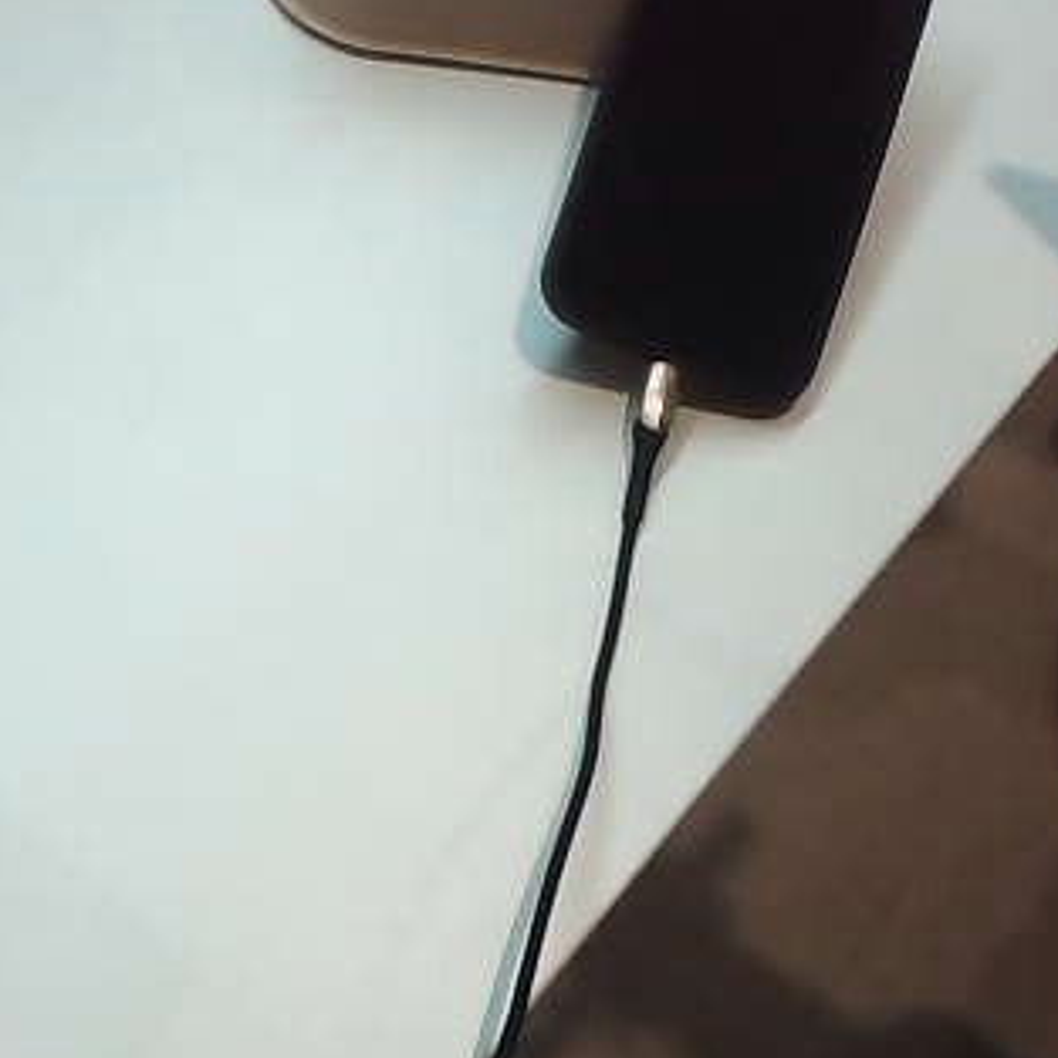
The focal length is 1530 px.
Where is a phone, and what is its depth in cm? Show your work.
Location: (755, 72)
Edge pixels: (606, 64), (883, 152)
Span in the image = sqrt((883 - 606)**2 + (152 - 64)**2) = 291 px
Real span ~ 8.3 cm
Depth = focal length * real span / span in the image = 1530 * 8.3 / 291 = 43.6 cm
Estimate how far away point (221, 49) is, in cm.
46.2
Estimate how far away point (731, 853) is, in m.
1.094
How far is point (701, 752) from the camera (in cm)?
37.9
